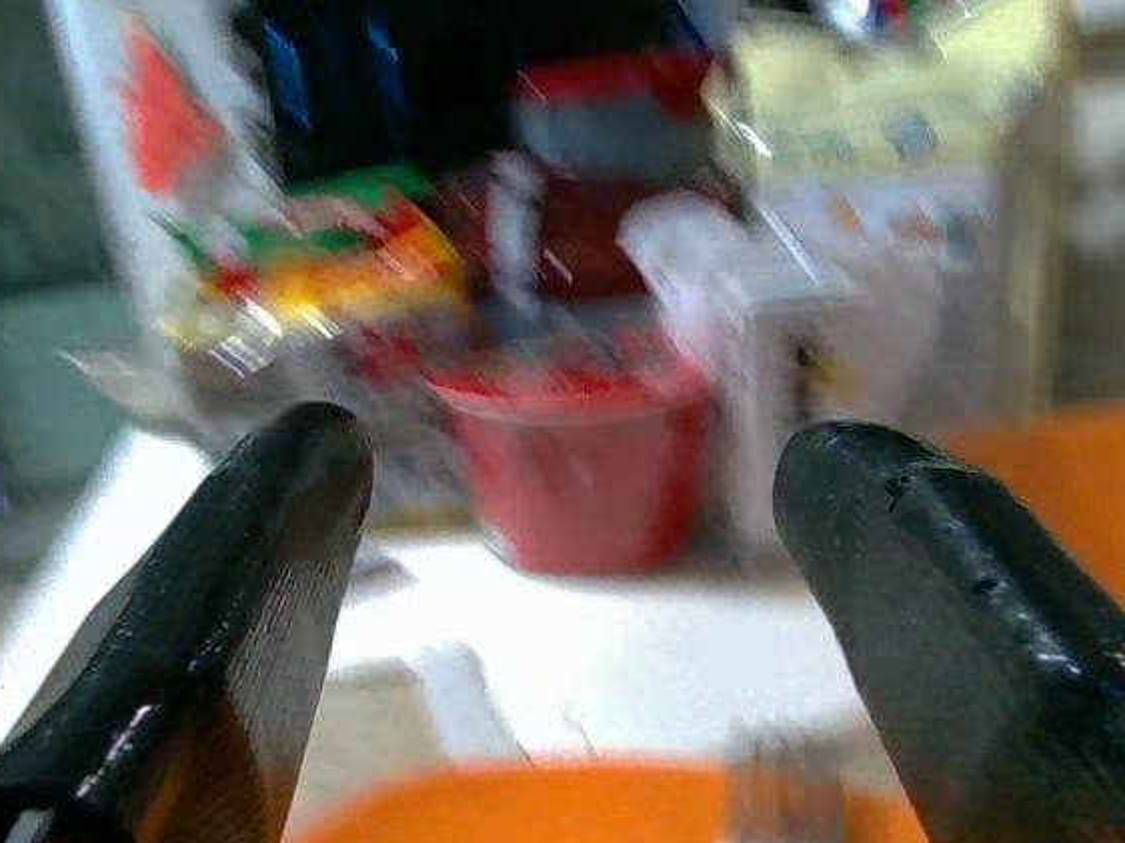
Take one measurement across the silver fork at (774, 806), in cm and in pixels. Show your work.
Physical size ≈ 2.8 cm
Edge pixels: (729, 806), (841, 806)
Size in the image = 841 - 729 = 112 px
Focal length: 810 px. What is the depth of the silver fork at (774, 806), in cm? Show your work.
Distance from the camera = focal length * physical size / size in the image = 810 * 2.8 / 112 = 20.2 cm
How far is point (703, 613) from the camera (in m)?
0.311
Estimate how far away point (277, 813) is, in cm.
7.2
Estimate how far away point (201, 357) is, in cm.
38.2
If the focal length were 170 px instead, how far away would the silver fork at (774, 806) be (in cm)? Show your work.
Distance from the camera = focal length * physical size / size in the image = 170 * 2.8 / 112 = 4.2 cm
